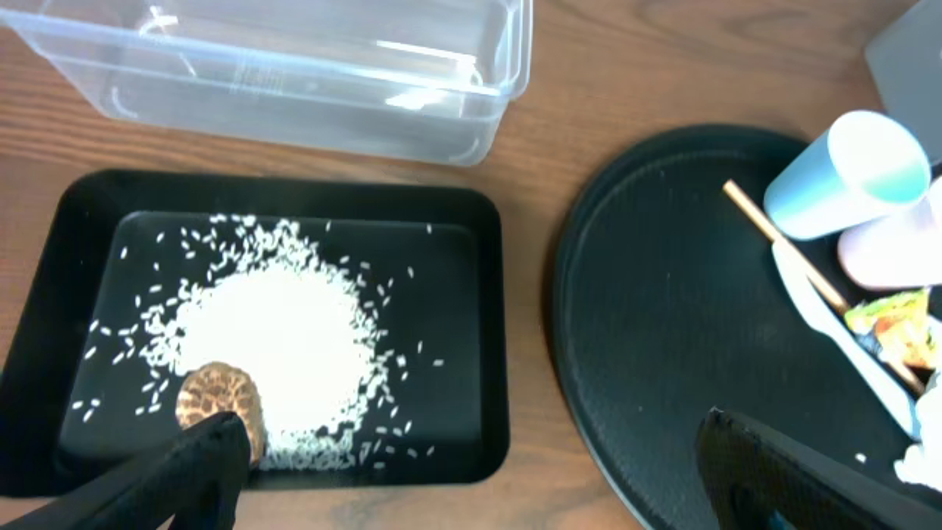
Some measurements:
> Is the light-blue cup in the direction the gripper goes when it moves left in the camera image?
[A] yes
[B] no
[B] no
> To slide the shallow black tray at (122, 206) to the nearest side edge of the photo, which way should it move, right or left?
[A] left
[B] right
[A] left
> Should an alarm that triggers when the light-blue cup is right of the gripper in the camera view stay silent?
[A] no
[B] yes
[A] no
